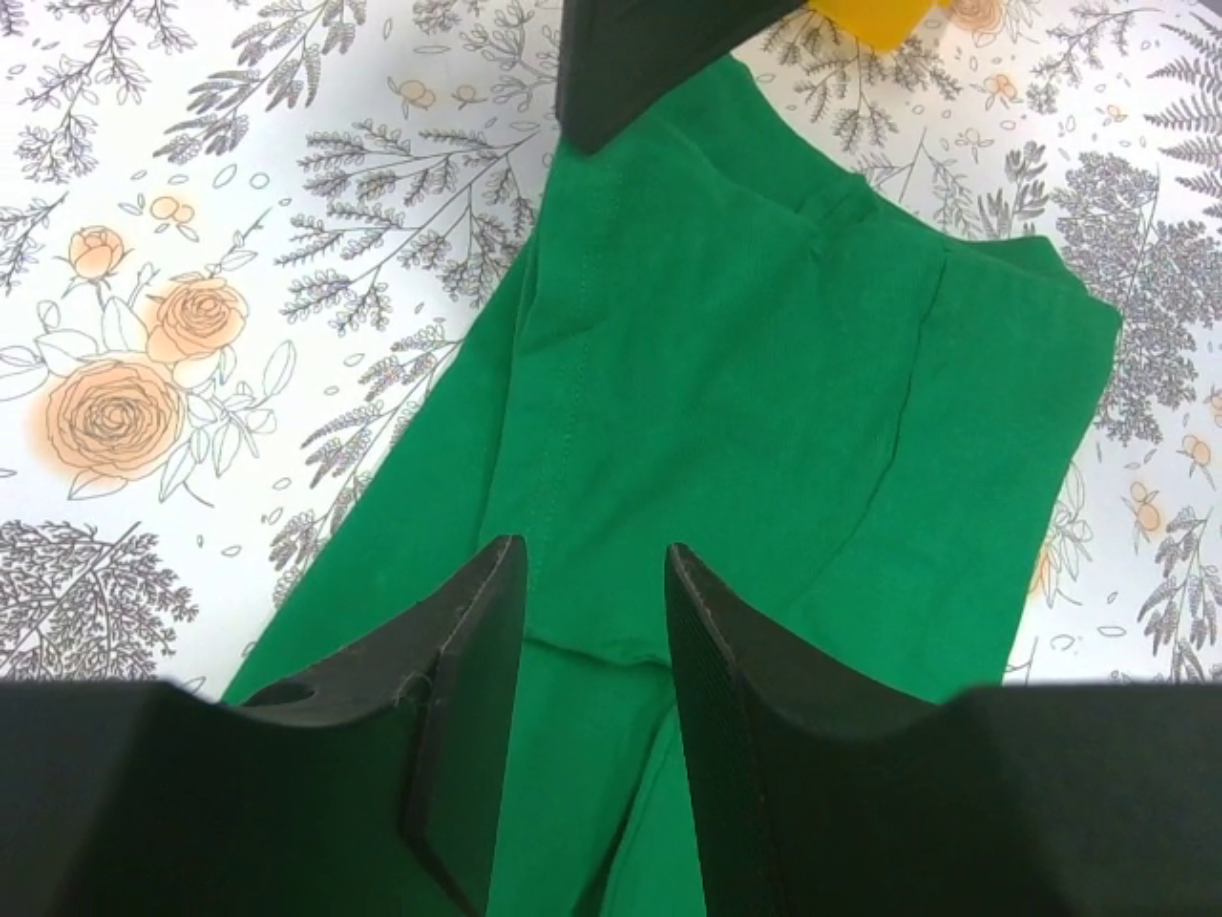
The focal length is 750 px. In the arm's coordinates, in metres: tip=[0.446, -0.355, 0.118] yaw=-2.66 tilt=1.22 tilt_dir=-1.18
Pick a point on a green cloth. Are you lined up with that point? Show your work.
Green cloth: pixel (732, 358)
Spot straight below the gripper: (522, 614)
Gap right in the picture ~ 0.072 m
Gap up in the picture ~ 0.094 m
Picture right, in the arm's axes = (cos(yaw), sin(yaw)) = (cos(-2.66), sin(-2.66)) = (-0.886, -0.463)
Picture up, in the arm's axes = (-sin(yaw), cos(yaw)) = (0.463, -0.886)
Move = gap right * picture right + gap up * picture up = 0.072 * (-0.886, -0.463) + 0.094 * (0.463, -0.886) = (-0.020, -0.117) m
New position = tip + move = (0.446, -0.355) + (-0.020, -0.117) = (0.426, -0.472) m
Length of the move = sqrt((-0.020)**2 + (-0.117)**2) = 0.119 m
Lined up (within 0.02 m)? 0.119 >= 0.02, so no
